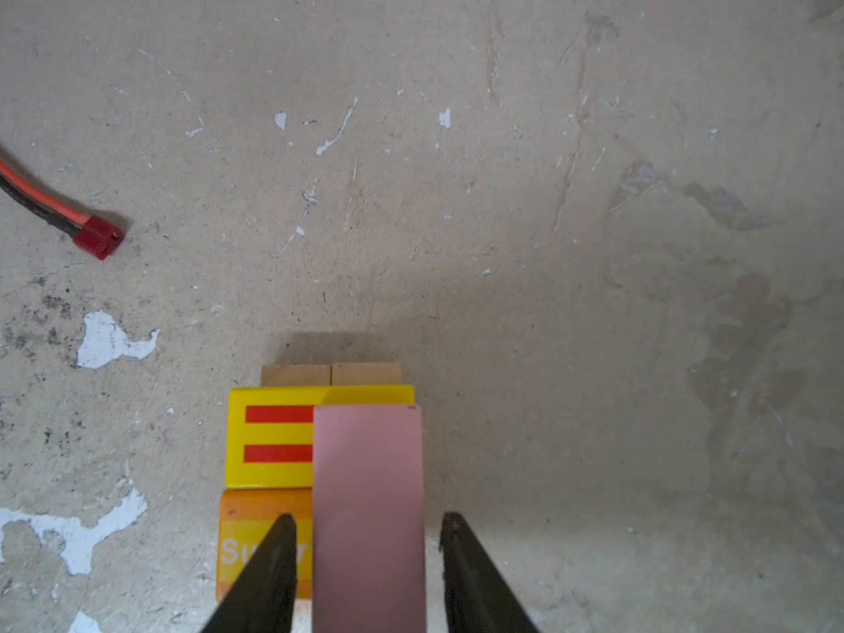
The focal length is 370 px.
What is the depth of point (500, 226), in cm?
15.5
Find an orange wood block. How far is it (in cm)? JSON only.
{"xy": [249, 510], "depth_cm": 10.9}
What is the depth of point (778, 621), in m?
0.136
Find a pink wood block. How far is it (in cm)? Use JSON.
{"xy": [370, 587], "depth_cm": 9.3}
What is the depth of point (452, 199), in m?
0.156
